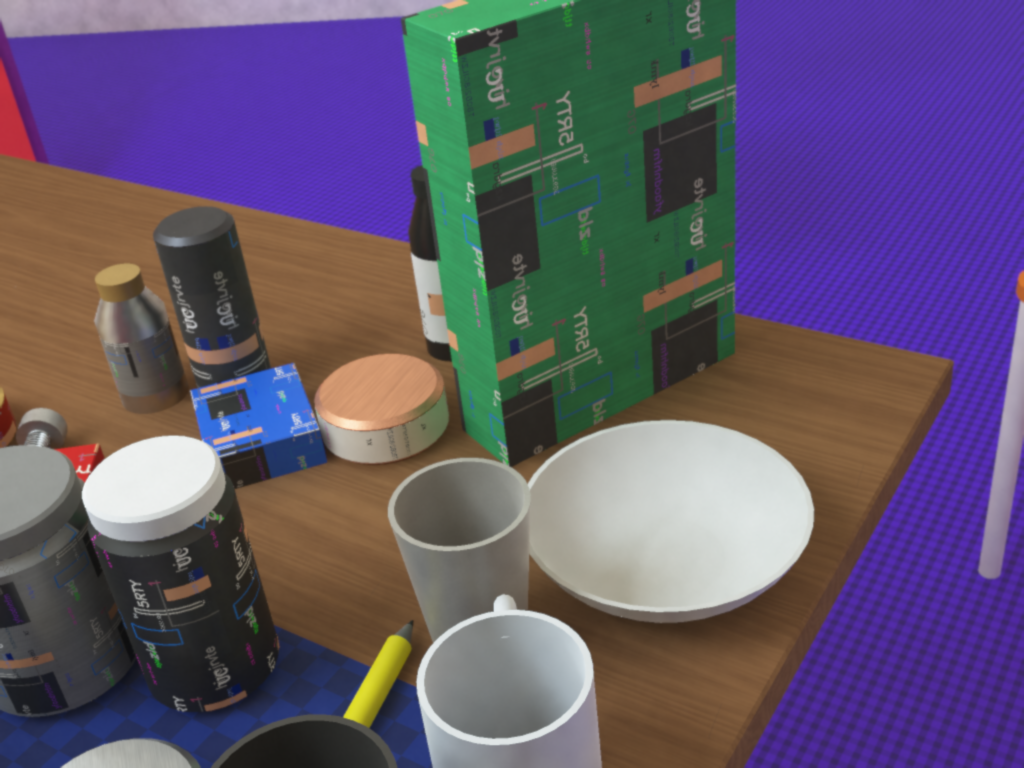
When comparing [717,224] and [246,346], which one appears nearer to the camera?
[717,224]

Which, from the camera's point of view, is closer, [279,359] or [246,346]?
[246,346]

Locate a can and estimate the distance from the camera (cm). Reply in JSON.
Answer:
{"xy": [211, 294], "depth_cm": 80.3}

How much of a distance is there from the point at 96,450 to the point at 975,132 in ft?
8.41

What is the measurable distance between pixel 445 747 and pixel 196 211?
0.45 m

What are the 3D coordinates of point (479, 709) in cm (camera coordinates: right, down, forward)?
(-1.5, 15.1, 56.6)

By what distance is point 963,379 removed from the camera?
205.5cm

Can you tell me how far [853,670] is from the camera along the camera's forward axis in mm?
1563

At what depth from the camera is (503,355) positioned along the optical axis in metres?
0.72

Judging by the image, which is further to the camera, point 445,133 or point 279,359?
point 279,359

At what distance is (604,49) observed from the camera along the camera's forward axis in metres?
0.67

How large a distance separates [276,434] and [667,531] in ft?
0.84

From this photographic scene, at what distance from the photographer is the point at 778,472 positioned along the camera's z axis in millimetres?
687

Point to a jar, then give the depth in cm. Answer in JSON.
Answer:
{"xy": [182, 572], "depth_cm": 57.0}

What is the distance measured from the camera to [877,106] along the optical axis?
9.936 feet

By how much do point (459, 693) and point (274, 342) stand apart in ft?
1.44

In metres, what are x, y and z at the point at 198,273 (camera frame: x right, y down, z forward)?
(-0.203, -0.072, 0.793)

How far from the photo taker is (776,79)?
324.0 cm

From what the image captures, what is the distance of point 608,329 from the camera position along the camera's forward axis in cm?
76.7
